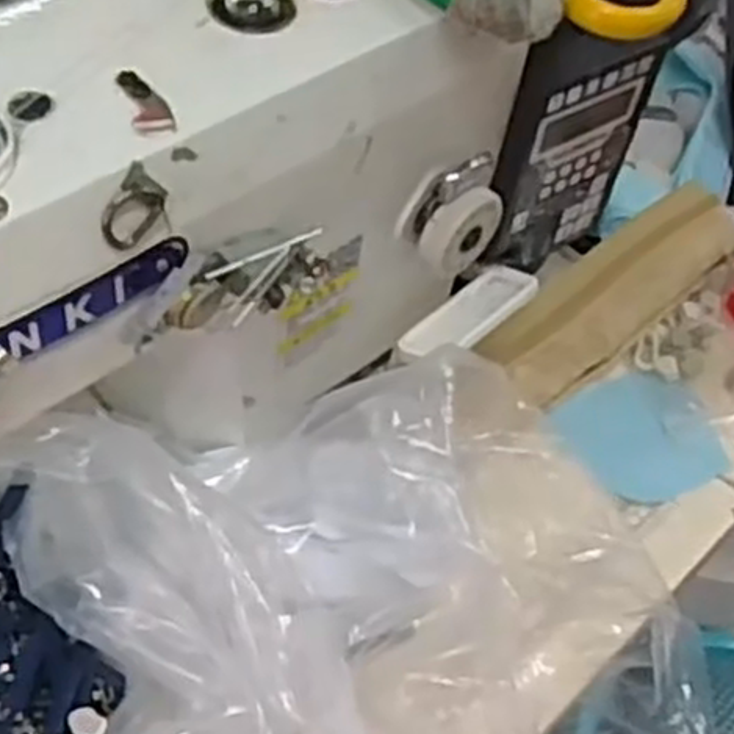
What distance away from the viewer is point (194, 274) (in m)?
0.338

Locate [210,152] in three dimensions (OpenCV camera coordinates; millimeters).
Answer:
(-48, -65, 324)

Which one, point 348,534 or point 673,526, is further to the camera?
point 673,526

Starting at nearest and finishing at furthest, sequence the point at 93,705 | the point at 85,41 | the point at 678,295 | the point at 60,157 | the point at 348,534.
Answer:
the point at 60,157 < the point at 85,41 < the point at 93,705 < the point at 348,534 < the point at 678,295

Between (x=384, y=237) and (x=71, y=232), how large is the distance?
155mm

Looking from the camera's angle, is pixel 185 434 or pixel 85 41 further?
pixel 185 434

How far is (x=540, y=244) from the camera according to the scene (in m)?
0.509

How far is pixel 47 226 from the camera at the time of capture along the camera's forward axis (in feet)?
0.969

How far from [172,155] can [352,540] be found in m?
0.177

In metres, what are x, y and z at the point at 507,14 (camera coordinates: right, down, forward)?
(0.046, -0.116, 0.356)

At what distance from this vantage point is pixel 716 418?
548 millimetres

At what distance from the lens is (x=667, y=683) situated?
1.257 feet

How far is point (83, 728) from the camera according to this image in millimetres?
374

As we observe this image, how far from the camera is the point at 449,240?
0.419 m

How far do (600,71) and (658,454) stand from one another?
0.191 m

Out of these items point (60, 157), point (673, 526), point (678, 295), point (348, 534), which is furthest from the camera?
point (678, 295)

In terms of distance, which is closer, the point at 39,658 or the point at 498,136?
the point at 39,658

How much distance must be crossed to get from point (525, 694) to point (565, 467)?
0.089 m

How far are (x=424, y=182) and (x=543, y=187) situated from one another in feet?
0.244

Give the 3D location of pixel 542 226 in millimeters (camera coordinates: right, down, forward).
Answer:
(81, -65, 503)

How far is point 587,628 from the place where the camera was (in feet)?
1.385

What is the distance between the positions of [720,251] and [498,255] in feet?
0.493

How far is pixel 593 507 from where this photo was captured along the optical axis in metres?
0.441
